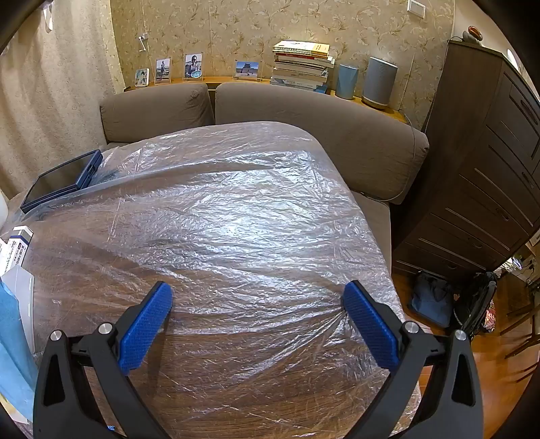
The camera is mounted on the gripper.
range to the point at (x=335, y=173): 16.4 cm
est. distance the point at (x=344, y=315) to the point at (x=105, y=315): 14.3 cm
Euclidean distance the point at (x=288, y=340) to the point at (x=317, y=325): 1.7 cm
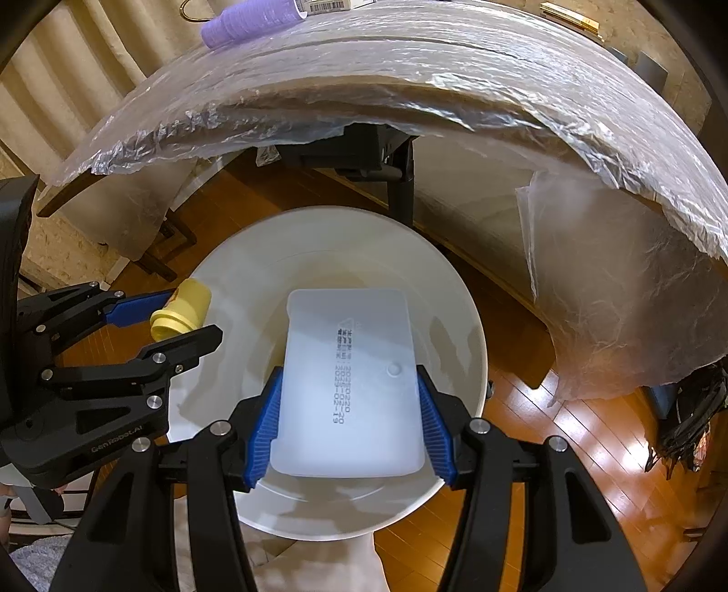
range to the point at (x=386, y=524): 14.2 cm
est. distance the point at (x=282, y=329) to the point at (x=271, y=236): 14.1 cm
Euclidean distance the point at (x=430, y=381) to the point at (x=386, y=524): 12.0 cm
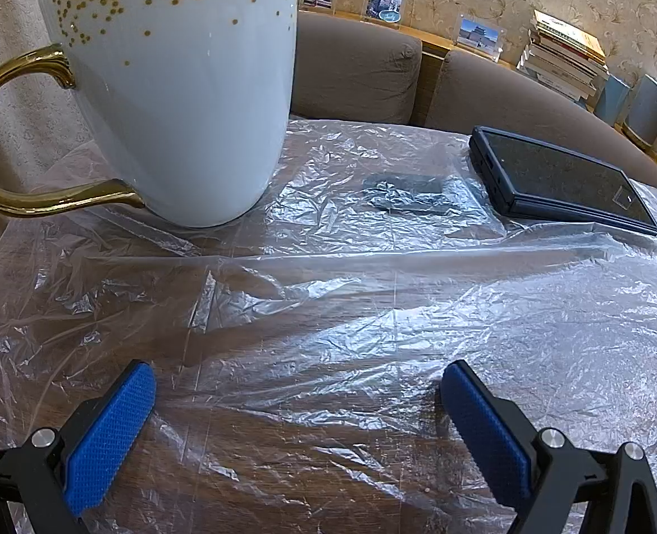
range to the point at (x=334, y=77): 94.0 cm
est. distance the point at (x=37, y=289) to the point at (x=334, y=77): 102.5 cm
Euclidean distance the point at (x=130, y=441) to the point at (x=27, y=280): 10.5 cm
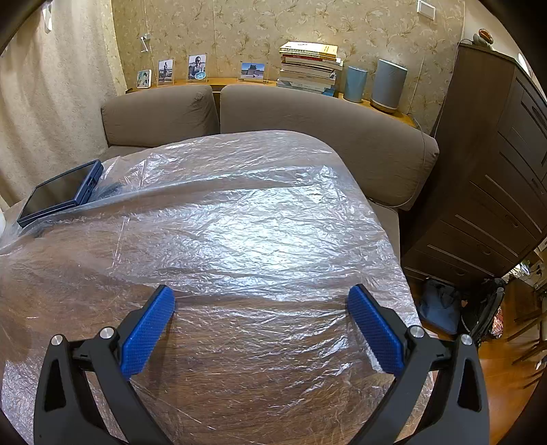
range to the point at (x=425, y=153): 59.5 cm
est. distance the point at (x=294, y=248) to the point at (x=382, y=156): 77.8 cm
Euclidean distance the point at (x=152, y=138) to the point at (x=178, y=347): 122.1 cm
